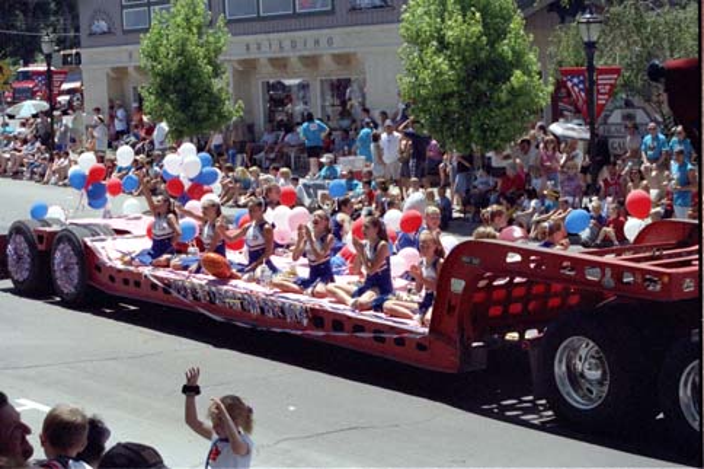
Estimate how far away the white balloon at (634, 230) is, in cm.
1368.8
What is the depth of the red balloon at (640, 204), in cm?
1301.6
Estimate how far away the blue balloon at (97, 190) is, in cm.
1656.2
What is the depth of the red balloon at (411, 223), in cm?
1302.3
